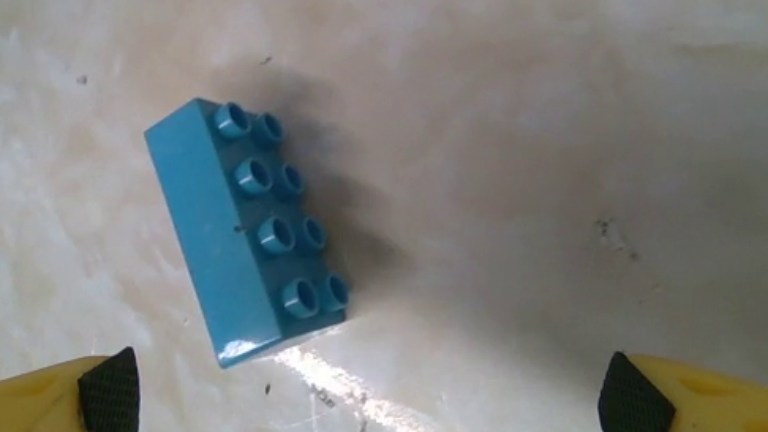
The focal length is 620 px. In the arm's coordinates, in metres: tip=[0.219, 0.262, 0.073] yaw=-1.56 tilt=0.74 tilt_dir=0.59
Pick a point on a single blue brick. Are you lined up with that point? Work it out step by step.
Single blue brick: at (250, 231)
Spot straight below the gripper: (483, 333)
Gap right in the image: about -0.047 m
Gap up in the image: about 0.025 m
Image right, in the arm's axes = (cos(yaw), sin(yaw)) = (cos(-1.56), sin(-1.56)) = (0.011, -1.000)
Image up, in the arm's axes = (-sin(yaw), cos(yaw)) = (1.000, 0.011)
Move = gap right * image right + gap up * image up = -0.047 * (0.011, -1.000) + 0.025 * (1.000, 0.011) = (0.024, 0.047) m
New position = tip + move = (0.219, 0.262) + (0.024, 0.047) = (0.243, 0.309) m
Distance to move = sqrt(0.024^2 + 0.047^2) = 0.053 m
Lined up (within 0.02 m)? 0.053 >= 0.02, so no
